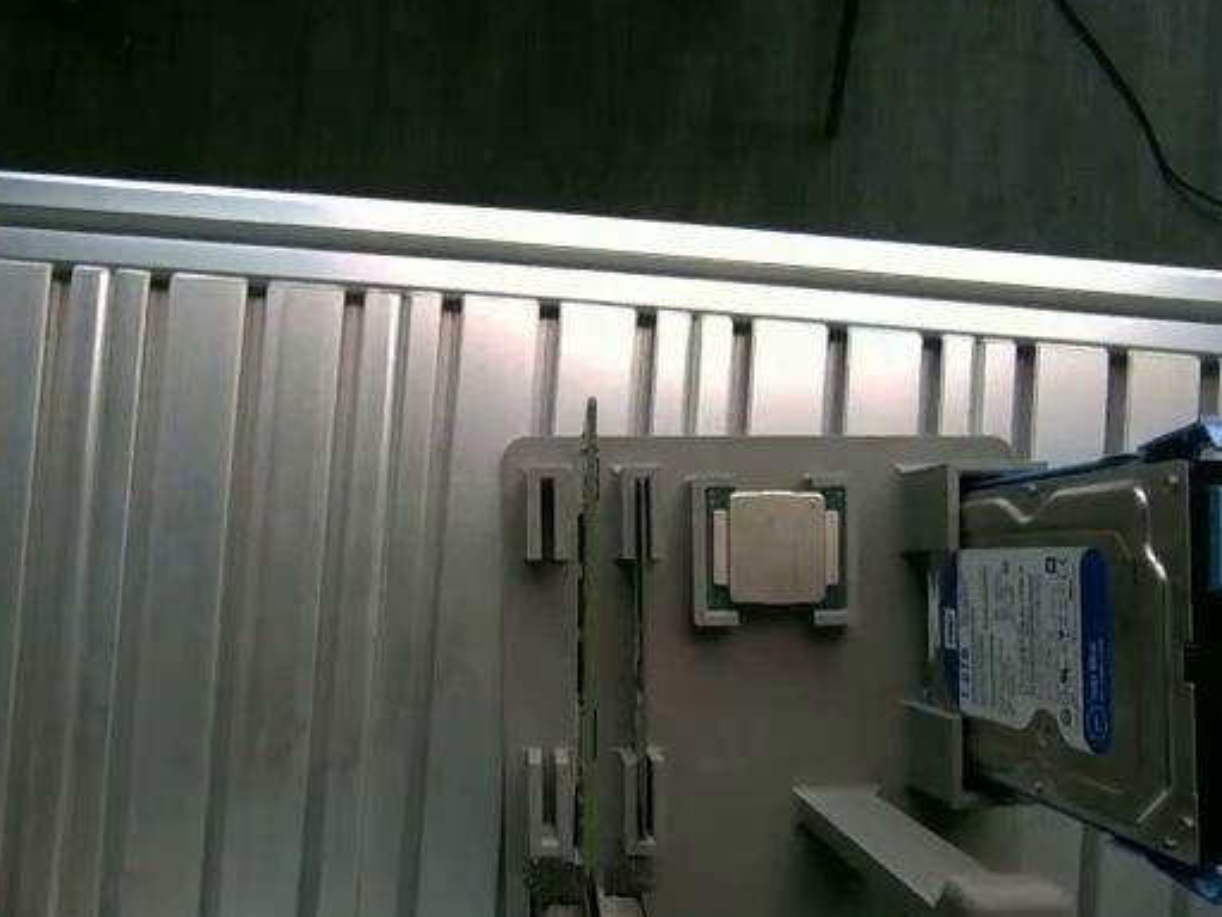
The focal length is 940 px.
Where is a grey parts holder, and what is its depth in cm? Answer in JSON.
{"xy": [736, 767], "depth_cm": 37.3}
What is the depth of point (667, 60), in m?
1.247
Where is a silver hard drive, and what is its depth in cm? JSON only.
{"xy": [1046, 660], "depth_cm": 28.9}
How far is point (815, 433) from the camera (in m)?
0.385
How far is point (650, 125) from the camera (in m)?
1.241
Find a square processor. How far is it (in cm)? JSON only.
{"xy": [774, 550], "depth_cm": 36.2}
